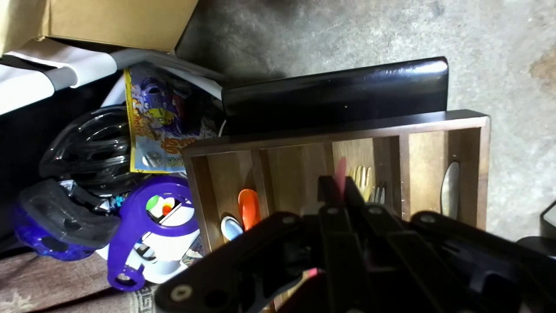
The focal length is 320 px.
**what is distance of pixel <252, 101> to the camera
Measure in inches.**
About 13.4 inches from the camera.

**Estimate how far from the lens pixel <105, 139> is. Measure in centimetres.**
About 74.8 centimetres from the camera.

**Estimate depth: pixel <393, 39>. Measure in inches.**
36.8 inches or so.

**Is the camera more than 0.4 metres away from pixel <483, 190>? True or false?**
false

